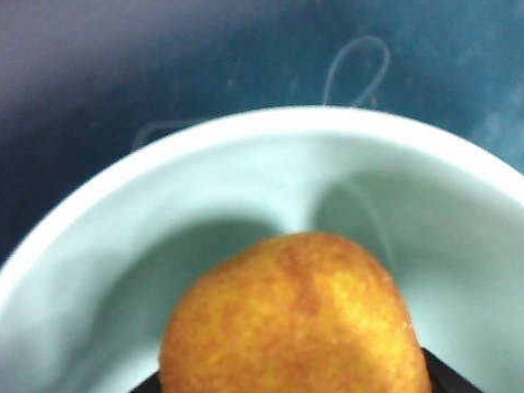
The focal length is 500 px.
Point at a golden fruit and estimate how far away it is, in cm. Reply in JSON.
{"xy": [299, 366], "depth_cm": 8.4}
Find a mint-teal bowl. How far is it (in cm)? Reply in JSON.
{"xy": [275, 126], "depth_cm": 8.3}
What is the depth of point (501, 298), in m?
0.114
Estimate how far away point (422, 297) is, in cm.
13.3
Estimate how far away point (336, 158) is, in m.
0.100
